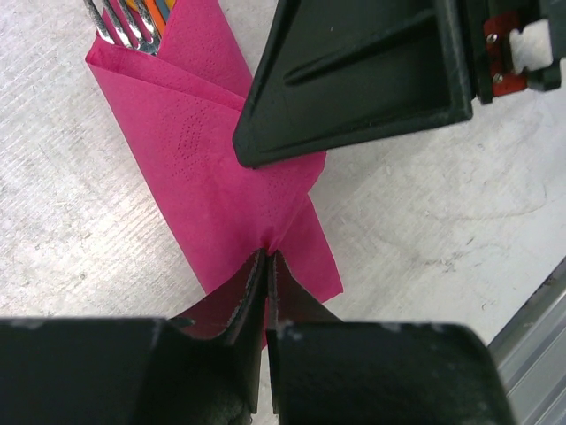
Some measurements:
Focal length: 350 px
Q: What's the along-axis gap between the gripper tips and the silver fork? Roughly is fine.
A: Roughly 95mm
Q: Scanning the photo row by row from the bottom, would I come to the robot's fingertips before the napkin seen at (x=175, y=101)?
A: Yes
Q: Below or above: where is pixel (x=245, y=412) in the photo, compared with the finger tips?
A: Below
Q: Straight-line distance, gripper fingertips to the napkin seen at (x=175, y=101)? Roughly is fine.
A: Roughly 85mm
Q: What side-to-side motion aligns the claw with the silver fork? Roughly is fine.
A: 64mm left
